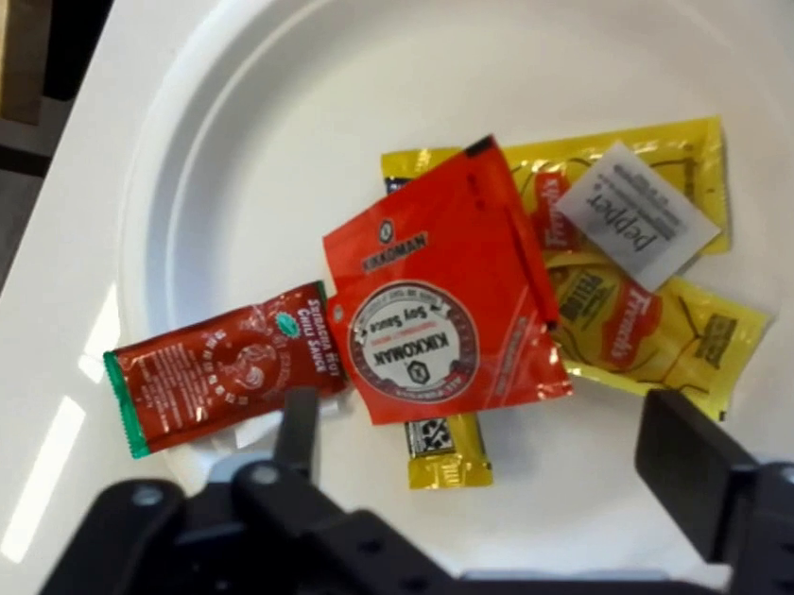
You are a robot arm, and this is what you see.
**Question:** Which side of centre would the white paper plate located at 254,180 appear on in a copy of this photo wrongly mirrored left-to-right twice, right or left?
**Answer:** Left.

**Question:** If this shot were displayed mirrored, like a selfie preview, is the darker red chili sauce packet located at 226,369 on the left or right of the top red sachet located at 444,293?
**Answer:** Right.

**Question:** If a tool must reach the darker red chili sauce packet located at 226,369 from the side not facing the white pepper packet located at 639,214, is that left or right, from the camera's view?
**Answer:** Left.

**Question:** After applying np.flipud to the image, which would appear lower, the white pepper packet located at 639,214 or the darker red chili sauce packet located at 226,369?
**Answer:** The white pepper packet.

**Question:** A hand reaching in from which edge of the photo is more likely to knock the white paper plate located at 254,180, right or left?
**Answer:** Left.

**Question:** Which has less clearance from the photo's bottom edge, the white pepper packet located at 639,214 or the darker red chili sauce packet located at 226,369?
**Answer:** The darker red chili sauce packet.

